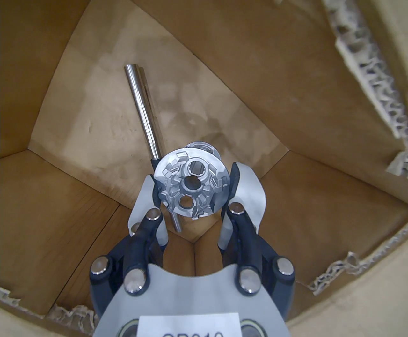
The distance from the camera to the metal hub near x=191, y=186 is 10.3 cm.
The distance from the camera to the box near x=319, y=80 is 6.2 cm.
The distance from the camera to the steel rod near x=144, y=108 is 16.8 cm.
The distance from the camera to the spot at pixel x=248, y=97 is 15.1 cm.
The distance from the camera to the spot at pixel x=226, y=289 is 5.6 cm.
The distance from the camera to the spot at pixel x=55, y=174 is 19.0 cm.
From where the picture was taken, the spot at pixel x=38, y=189 is about 16.4 cm away.
The distance separating the spot at pixel x=55, y=174 and the steel rod near x=144, y=108 is roughly 14.4 cm.
